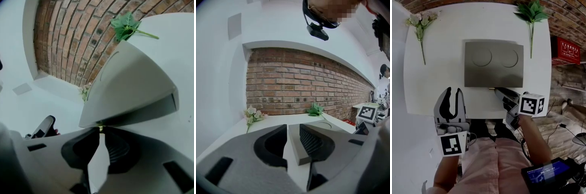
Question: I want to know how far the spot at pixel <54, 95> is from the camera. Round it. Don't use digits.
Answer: Fifty-nine centimetres.

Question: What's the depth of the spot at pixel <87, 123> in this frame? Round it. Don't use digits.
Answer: Thirteen centimetres.

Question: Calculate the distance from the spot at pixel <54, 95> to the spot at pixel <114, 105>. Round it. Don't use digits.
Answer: Seventy centimetres.

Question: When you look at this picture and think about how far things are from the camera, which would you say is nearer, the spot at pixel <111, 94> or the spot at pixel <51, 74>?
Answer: The spot at pixel <111, 94>.

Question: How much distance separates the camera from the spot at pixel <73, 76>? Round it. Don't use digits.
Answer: Sixty-one centimetres.

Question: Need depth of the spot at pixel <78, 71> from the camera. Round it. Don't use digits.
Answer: Fifty-four centimetres.

